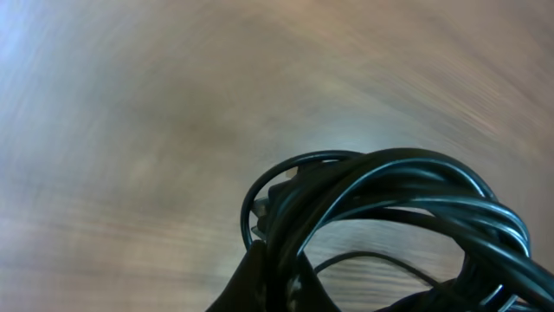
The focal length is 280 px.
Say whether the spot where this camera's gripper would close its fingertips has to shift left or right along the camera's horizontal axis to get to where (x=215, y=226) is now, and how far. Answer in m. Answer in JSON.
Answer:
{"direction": "left", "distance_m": 0.036}

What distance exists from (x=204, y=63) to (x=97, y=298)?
0.452 feet

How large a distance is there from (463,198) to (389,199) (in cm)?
2.7

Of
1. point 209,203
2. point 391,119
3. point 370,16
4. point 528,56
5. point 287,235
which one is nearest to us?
point 287,235

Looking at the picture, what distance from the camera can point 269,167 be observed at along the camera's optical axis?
0.577ft

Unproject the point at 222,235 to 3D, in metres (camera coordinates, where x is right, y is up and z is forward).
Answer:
(-0.033, -0.048, 0.171)

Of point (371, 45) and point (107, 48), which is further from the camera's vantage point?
point (371, 45)

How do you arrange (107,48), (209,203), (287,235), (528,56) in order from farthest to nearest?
(528,56) > (209,203) > (107,48) > (287,235)

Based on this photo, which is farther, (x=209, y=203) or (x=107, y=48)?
(x=209, y=203)

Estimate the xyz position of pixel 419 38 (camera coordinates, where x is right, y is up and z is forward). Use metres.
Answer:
(0.106, 0.088, 0.207)

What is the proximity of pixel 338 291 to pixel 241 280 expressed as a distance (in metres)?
0.176

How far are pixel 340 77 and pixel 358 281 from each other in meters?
0.158

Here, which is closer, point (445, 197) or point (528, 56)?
point (445, 197)

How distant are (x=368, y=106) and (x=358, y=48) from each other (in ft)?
0.131

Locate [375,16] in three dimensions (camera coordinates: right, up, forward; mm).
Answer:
(66, 95, 189)

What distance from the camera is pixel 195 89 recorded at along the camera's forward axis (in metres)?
0.151

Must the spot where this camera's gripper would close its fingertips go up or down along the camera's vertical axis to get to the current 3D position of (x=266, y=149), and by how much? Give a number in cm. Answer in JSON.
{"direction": "up", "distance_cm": 3.8}

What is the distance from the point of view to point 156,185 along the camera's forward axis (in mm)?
151

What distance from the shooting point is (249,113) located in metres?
0.165

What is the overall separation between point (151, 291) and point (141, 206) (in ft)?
0.167

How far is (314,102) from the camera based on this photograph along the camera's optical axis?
18.1cm

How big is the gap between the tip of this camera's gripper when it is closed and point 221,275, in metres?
0.095

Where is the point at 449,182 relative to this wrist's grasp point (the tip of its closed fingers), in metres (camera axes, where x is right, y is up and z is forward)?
(0.063, 0.025, 0.005)

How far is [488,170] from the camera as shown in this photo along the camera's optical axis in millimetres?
268

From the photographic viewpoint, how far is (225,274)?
17.5cm

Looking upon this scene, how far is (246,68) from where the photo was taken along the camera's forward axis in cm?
16.0

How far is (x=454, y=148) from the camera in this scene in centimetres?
24.3
